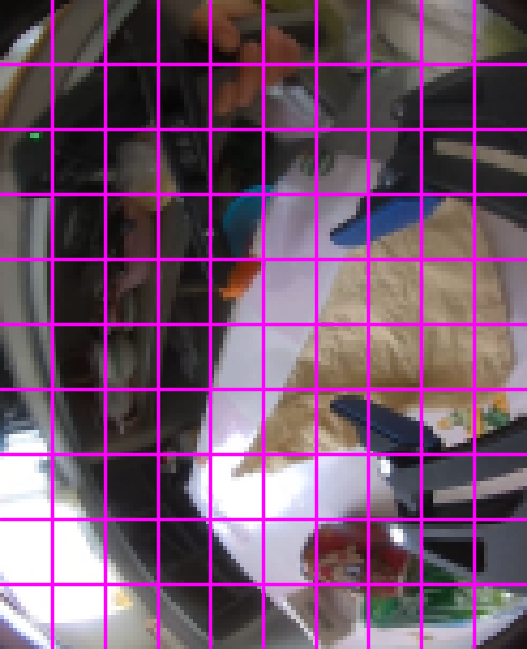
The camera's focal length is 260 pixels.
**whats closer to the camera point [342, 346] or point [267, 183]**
point [342, 346]

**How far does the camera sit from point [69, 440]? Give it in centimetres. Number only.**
57

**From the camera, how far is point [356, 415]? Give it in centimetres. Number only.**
9

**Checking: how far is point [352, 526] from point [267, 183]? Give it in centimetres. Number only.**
90

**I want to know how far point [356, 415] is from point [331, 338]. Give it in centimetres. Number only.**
8

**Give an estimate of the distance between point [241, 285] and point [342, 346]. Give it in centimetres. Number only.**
8

